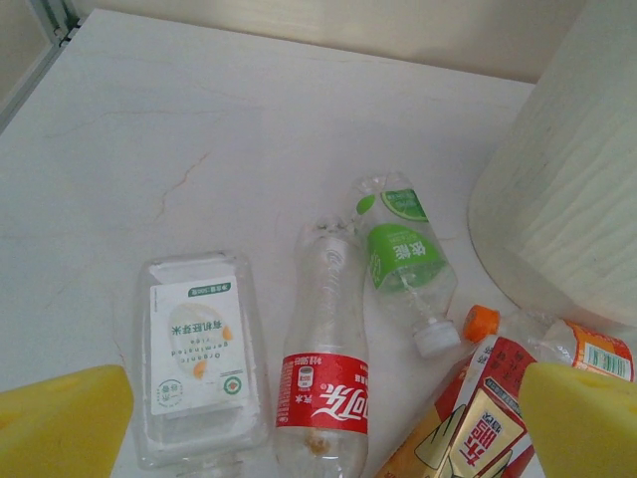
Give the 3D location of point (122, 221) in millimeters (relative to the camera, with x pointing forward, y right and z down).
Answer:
(358, -180, -15)

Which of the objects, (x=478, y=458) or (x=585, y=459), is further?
(x=478, y=458)

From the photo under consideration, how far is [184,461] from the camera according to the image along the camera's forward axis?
0.773ft

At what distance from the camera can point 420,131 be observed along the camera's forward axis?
1.532ft

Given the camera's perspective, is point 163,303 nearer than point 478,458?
No

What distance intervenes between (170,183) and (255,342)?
0.20 metres

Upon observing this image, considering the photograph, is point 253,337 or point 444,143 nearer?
point 253,337

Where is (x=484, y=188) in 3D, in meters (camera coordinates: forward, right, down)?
(0.374, 0.158, -0.048)

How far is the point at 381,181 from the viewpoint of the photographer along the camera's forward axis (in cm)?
35.2

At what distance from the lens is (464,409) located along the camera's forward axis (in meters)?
0.25

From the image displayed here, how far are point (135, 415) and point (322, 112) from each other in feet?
1.18

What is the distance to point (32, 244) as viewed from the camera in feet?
1.10

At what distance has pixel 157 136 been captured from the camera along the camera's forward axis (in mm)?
414

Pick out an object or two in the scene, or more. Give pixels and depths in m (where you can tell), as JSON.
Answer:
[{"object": "bronze-labelled bottle", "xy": [468, 428], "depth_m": 0.241}, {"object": "table", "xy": [199, 119], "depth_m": 0.435}, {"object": "green-labelled bottle", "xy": [403, 259], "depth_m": 0.309}, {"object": "red-labelled bottle", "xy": [323, 388], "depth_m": 0.247}, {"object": "flat clear tub", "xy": [199, 358]}, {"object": "orange-capped bottle", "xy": [567, 350], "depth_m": 0.287}]

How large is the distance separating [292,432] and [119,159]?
0.31 m

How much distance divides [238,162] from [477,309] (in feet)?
0.88

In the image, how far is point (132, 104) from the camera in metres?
0.43

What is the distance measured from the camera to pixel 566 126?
25.0 cm
